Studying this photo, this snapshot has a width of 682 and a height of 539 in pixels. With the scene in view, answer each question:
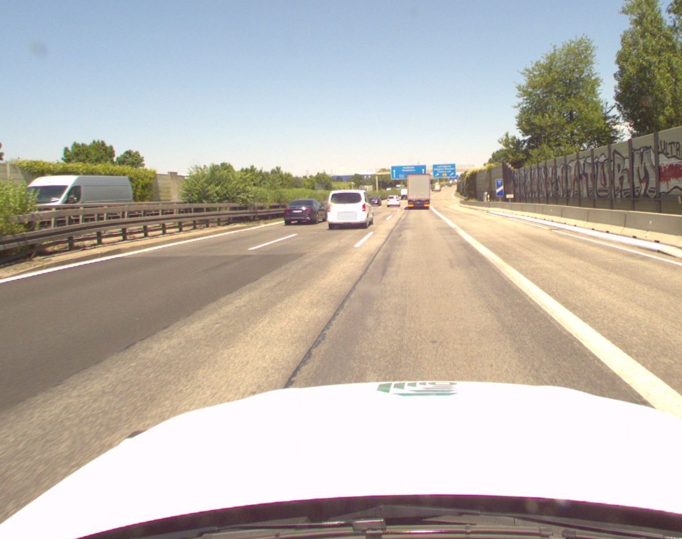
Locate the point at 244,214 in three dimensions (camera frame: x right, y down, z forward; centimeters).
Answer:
(-513, -312, 2828)

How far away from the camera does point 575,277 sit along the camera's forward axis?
8.60 meters

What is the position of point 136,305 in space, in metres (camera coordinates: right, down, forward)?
(-3.03, 0.48, 8.25)

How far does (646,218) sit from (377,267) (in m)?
8.63

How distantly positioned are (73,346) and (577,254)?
413 inches

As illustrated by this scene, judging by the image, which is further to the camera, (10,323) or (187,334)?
(10,323)

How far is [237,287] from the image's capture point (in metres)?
9.29

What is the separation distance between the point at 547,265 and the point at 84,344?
8408 millimetres

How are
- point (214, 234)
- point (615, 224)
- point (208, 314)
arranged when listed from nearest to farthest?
1. point (208, 314)
2. point (615, 224)
3. point (214, 234)

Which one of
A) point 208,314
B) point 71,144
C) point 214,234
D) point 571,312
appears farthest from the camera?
point 71,144

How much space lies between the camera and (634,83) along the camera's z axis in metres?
32.8

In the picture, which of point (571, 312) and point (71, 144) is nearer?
point (571, 312)

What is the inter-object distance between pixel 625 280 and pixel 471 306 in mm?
3464

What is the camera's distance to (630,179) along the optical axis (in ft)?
55.2

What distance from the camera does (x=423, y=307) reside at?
270 inches

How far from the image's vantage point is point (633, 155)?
644 inches

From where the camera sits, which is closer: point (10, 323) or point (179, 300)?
point (10, 323)

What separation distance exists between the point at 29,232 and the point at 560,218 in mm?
19709

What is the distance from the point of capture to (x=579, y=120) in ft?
125

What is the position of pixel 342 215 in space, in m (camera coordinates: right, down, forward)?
(0.19, -2.39, 21.92)

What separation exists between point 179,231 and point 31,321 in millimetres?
15444

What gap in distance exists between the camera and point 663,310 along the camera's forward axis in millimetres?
5996

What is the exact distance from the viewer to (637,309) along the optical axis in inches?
241
